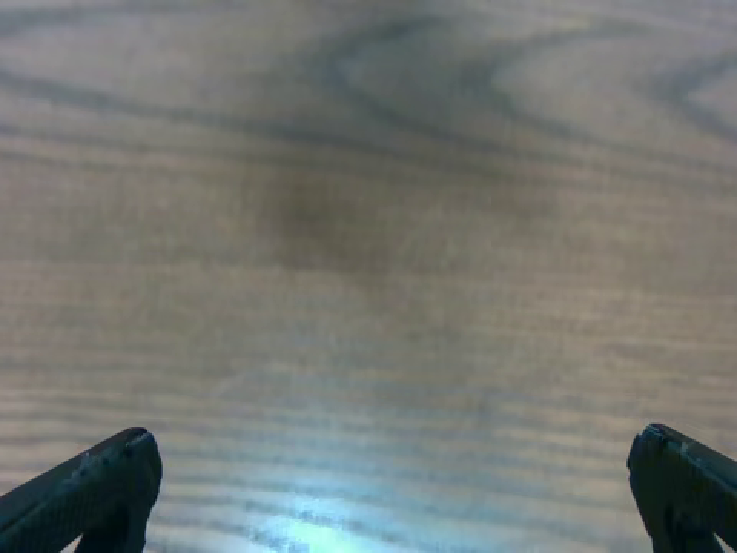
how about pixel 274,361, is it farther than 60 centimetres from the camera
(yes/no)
No.
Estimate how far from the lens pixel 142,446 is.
9.2 centimetres.
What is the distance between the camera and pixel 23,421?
25.0 centimetres.
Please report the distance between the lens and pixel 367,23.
27.6 centimetres.
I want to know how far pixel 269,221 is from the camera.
26.3 centimetres.
